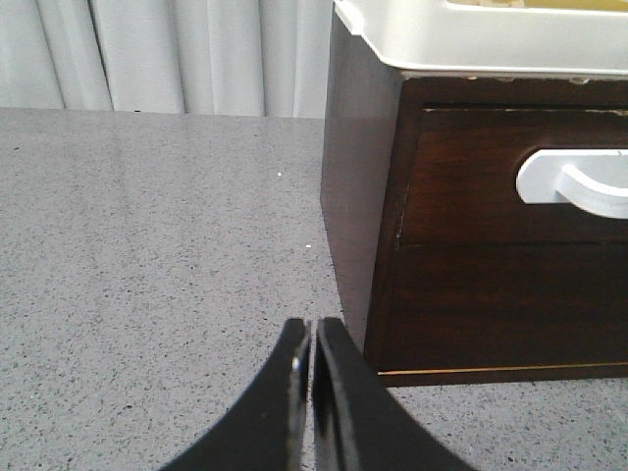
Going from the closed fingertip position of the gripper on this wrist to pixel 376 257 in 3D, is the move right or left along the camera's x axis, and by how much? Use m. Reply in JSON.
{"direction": "right", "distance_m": 0.035}

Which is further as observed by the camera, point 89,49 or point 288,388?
point 89,49

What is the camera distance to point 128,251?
443mm

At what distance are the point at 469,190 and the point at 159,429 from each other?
230 mm

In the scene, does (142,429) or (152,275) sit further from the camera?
(152,275)

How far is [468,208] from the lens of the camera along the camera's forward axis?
0.259 meters

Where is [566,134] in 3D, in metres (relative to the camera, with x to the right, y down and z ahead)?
(0.125, -0.040, 0.242)

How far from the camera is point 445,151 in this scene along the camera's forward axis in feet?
0.789

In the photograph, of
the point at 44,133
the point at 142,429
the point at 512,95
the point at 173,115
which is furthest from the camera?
the point at 173,115

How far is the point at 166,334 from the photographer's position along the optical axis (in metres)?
0.362

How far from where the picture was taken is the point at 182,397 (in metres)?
0.316

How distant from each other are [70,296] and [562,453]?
366mm

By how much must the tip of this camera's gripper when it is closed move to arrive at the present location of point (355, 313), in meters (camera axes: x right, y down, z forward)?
(0.028, 0.034, 0.214)

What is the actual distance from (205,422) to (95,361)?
9.5cm

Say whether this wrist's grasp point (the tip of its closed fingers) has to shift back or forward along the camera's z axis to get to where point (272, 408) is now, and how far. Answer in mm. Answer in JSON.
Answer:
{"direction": "back", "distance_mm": 42}

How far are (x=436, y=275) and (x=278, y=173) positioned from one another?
0.342 m

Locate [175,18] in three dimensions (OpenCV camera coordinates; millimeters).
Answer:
(-190, -270, 665)

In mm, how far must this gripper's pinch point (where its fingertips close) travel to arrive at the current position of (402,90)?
146

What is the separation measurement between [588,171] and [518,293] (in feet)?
0.284

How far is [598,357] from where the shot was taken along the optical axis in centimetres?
33.3

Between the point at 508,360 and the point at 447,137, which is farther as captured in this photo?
the point at 508,360

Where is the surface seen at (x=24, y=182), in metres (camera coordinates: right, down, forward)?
(-0.322, -0.038, 0.542)

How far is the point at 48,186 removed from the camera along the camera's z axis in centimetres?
53.4

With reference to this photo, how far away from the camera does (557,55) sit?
0.227m

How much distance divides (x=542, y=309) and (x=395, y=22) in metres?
0.196

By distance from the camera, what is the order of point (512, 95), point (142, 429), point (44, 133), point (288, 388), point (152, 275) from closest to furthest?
1. point (288, 388)
2. point (512, 95)
3. point (142, 429)
4. point (152, 275)
5. point (44, 133)

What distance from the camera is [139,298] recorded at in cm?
39.2
